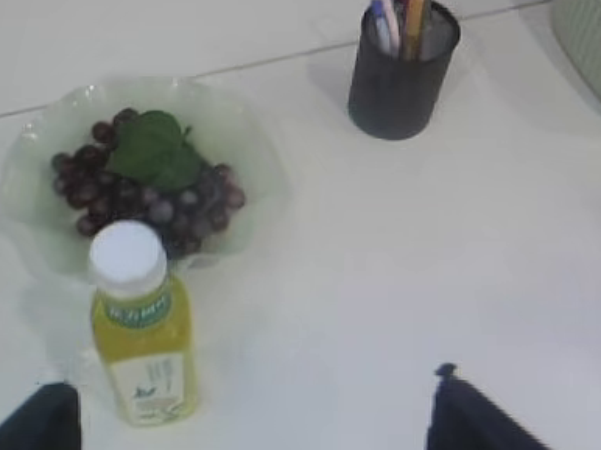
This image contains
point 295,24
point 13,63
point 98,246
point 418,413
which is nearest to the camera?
point 98,246

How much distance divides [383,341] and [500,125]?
0.264 m

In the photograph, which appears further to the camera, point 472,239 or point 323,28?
point 323,28

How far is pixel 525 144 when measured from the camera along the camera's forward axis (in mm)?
739

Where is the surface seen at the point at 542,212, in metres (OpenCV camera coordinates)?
(0.211, -0.011, 0.695)

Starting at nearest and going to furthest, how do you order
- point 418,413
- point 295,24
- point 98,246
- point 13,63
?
point 98,246 → point 418,413 → point 13,63 → point 295,24

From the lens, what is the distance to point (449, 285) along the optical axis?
645 millimetres

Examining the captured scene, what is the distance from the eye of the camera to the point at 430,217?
2.242ft

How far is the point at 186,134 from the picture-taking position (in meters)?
0.650

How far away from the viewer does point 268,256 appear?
25.53 inches

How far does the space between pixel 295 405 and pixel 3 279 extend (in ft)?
0.853

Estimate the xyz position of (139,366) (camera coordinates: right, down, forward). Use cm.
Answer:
(-9.8, 8.7, 46.0)

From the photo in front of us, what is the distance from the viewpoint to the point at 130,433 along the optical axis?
1.816 ft

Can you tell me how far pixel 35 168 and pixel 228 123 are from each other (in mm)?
171

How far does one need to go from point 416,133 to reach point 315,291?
19.9cm

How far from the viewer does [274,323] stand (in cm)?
61.3

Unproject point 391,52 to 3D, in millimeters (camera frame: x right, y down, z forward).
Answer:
(76, -145, 655)

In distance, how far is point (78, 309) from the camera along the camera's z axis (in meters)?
0.606

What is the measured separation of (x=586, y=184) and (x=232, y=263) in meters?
0.328

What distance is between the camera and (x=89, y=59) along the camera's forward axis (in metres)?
0.763

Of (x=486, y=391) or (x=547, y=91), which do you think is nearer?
(x=486, y=391)

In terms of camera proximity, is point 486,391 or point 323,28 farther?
point 323,28

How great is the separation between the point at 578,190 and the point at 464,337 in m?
0.191
